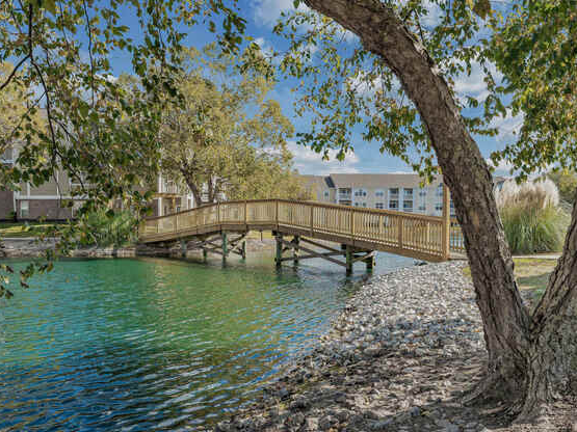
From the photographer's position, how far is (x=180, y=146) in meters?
22.0

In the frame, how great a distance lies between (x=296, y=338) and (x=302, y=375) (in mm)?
2031

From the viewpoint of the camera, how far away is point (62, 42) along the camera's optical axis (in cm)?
342

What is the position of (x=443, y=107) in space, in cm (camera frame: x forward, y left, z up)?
(288, -106, 75)

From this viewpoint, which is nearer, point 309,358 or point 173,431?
point 173,431

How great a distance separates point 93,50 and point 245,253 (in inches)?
755

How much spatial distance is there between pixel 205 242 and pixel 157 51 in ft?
59.3

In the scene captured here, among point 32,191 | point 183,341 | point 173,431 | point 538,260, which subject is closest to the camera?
point 173,431

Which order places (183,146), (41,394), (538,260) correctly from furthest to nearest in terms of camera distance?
(183,146)
(538,260)
(41,394)

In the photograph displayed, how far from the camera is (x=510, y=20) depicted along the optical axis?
513cm

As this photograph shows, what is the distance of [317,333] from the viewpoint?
23.2 ft

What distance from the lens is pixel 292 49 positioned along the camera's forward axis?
6095mm

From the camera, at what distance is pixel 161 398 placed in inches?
183

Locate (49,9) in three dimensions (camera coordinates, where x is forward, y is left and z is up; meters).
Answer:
(1.71, 1.03, 0.88)

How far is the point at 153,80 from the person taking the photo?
10.5 ft

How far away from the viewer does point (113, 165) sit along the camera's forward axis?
9.77 feet

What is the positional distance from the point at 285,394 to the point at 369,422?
1.55 meters

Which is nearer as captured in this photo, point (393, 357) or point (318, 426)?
point (318, 426)

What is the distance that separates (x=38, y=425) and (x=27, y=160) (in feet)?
9.36

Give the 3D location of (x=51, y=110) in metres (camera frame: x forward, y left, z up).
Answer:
(3.07, 1.82, 0.81)

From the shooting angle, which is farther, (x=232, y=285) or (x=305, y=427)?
(x=232, y=285)

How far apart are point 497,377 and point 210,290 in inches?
375

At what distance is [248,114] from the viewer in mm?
25100
